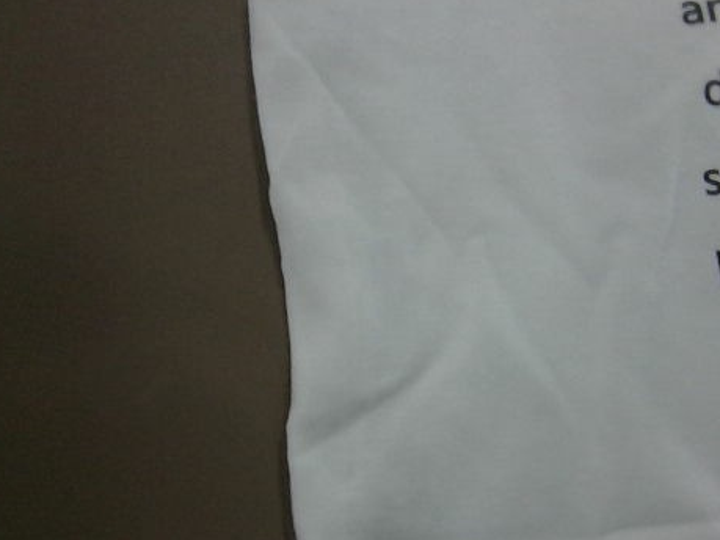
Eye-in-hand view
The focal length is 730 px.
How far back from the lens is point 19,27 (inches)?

7.2 inches.

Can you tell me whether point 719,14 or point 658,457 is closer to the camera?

Point 658,457.

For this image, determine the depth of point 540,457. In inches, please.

6.4 inches.

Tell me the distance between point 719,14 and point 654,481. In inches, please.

4.6 inches.

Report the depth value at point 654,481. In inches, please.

6.4 inches.

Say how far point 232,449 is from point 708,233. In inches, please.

4.8 inches.

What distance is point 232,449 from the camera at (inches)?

6.4 inches.

